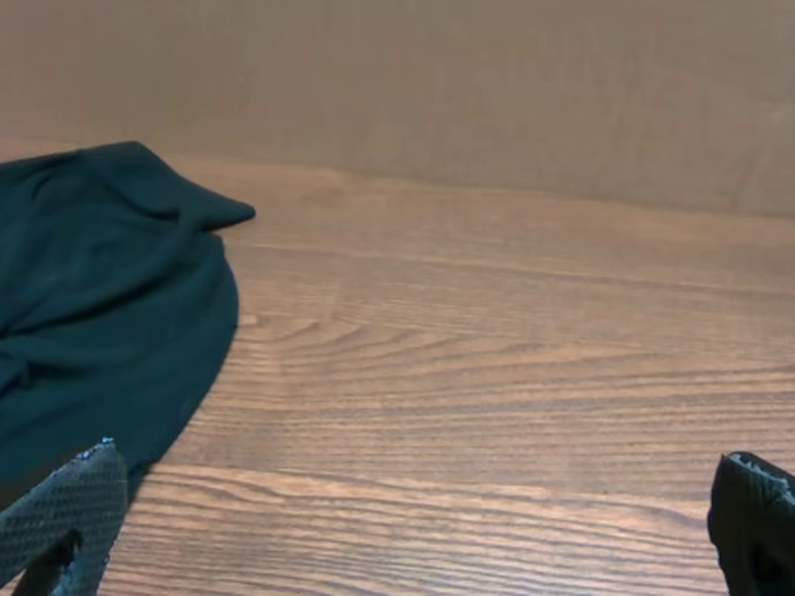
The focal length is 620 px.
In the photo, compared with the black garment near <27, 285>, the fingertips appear lower.
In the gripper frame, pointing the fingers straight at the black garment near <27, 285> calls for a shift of 0.241 metres left and 0.108 metres down.
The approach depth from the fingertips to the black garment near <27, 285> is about 0.256 metres.
